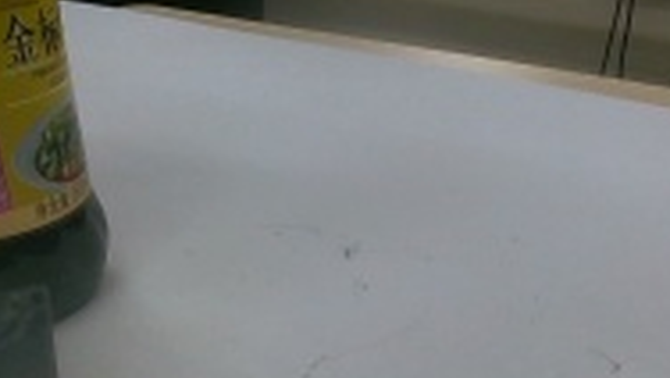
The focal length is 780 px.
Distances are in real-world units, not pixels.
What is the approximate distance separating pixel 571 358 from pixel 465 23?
58.29 inches

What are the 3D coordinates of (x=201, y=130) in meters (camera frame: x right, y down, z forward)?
(-0.068, -0.029, 0.400)

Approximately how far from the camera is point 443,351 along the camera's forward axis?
0.755 ft

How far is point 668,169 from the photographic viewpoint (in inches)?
13.74

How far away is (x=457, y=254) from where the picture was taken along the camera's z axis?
28.2 centimetres

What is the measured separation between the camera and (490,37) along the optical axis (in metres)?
1.62

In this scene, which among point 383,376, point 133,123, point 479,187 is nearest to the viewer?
point 383,376

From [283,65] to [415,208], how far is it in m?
0.21

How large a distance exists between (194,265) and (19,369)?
19.5 centimetres

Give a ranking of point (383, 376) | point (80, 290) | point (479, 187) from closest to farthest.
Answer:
point (383, 376), point (80, 290), point (479, 187)

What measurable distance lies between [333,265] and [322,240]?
19 millimetres

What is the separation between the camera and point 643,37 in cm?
147.2

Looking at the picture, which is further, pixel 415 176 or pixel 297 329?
pixel 415 176

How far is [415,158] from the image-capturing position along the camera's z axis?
362mm

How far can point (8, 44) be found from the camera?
213 mm

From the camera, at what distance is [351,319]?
9.65 inches

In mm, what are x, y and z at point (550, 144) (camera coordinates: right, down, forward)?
(104, -21, 377)

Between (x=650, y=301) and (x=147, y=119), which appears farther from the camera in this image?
(x=147, y=119)

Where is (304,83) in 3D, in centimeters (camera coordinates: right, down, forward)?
(-1.8, -6.1, 46.6)

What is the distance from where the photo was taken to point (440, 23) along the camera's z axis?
1673 millimetres

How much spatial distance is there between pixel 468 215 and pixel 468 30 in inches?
54.80

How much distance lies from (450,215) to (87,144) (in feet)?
0.61

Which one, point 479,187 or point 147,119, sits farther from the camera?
point 147,119
